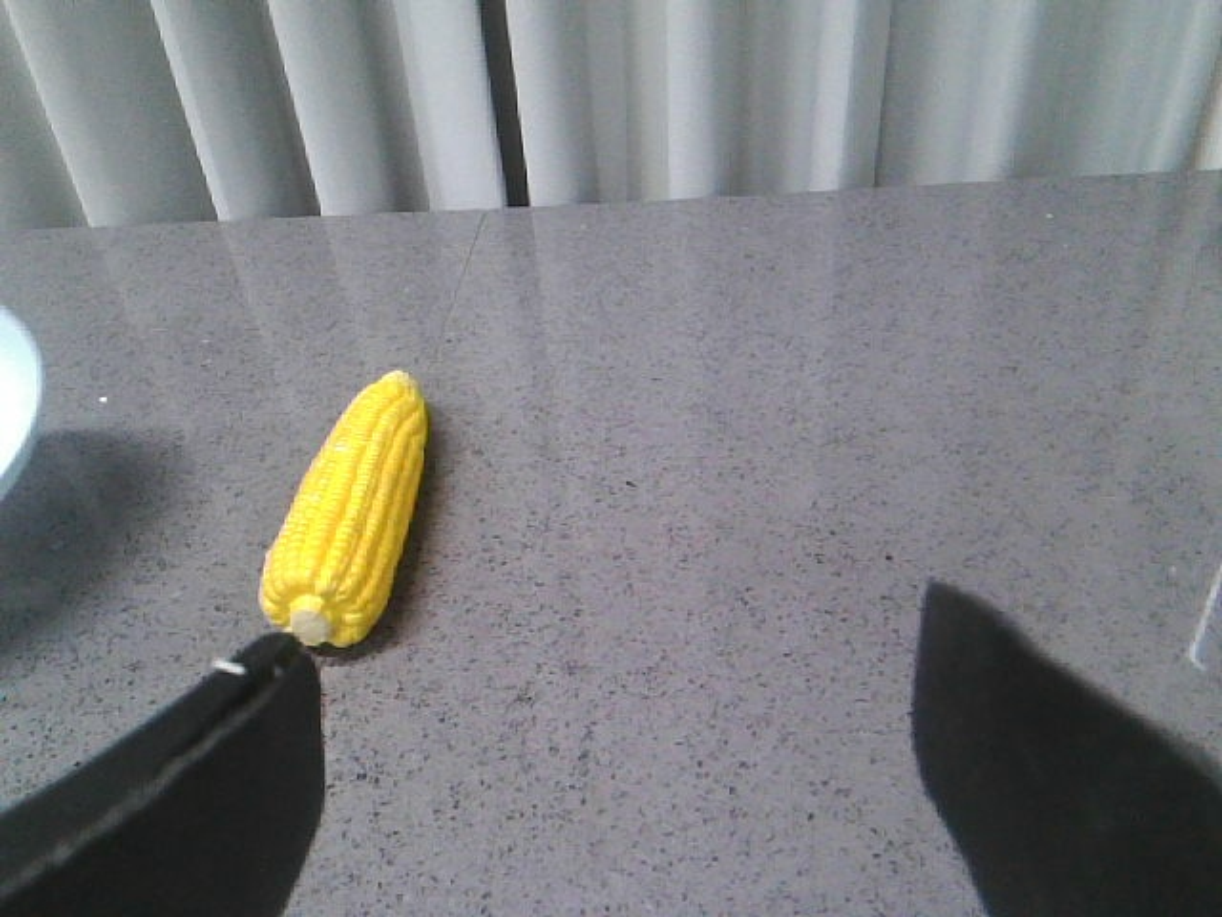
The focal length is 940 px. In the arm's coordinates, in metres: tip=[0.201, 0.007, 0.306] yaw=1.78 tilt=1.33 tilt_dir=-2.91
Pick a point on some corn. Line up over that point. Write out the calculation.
Corn: at (337, 549)
Spot straight below the gripper: below the image
Offset right in the image ≈ -0.125 m
Offset up in the image ≈ 0.202 m
Image right, in the arm's axes = (cos(yaw), sin(yaw)) = (cos(1.78), sin(1.78)) = (-0.208, 0.978)
Image up, in the arm's axes = (-sin(yaw), cos(yaw)) = (-0.978, -0.208)
Move = offset right × image right + offset up × image up = -0.125 × (-0.208, 0.978) + 0.202 × (-0.978, -0.208) = (-0.172, -0.164) m
Target = tip + move = (0.201, 0.007) + (-0.172, -0.164) = (0.029, -0.157) m
Distance to move = √((-0.172)² + (-0.164)²) = 0.238 m
Lined up before the move (within 0.02 m)? 0.238 ≥ 0.02, so no
